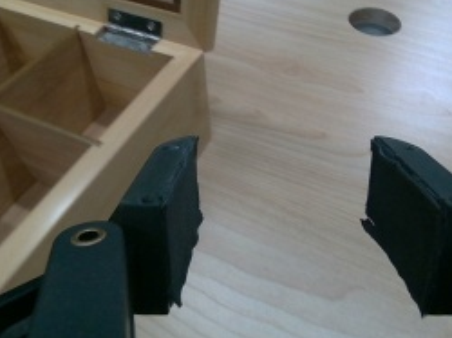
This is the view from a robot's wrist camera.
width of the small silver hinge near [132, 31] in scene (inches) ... 0.8
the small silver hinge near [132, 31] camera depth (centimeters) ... 23.0
